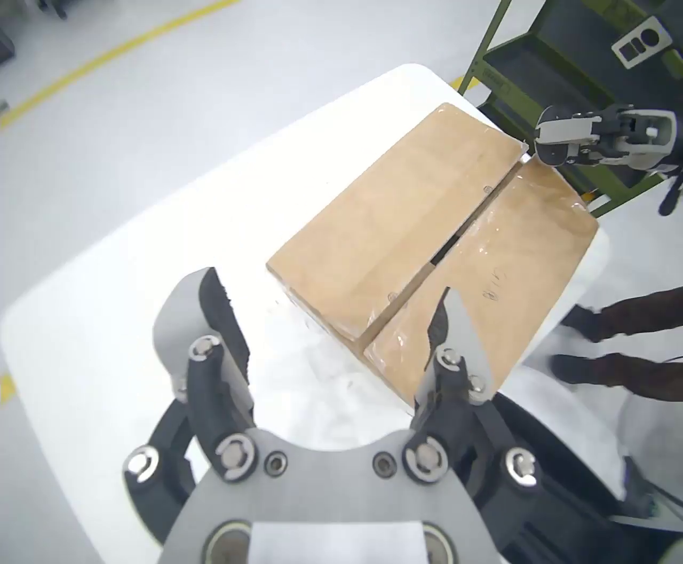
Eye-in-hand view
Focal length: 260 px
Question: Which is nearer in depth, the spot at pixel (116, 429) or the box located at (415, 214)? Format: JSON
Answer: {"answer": "box located at (415, 214)"}

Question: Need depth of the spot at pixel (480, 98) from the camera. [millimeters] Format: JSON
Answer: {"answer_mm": 1337}

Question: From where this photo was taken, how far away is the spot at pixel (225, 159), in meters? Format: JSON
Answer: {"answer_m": 1.203}

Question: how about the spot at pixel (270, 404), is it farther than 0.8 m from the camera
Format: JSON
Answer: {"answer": false}

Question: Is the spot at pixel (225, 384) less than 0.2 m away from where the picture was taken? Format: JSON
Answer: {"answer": true}

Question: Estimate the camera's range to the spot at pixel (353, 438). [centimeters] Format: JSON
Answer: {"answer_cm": 36.4}

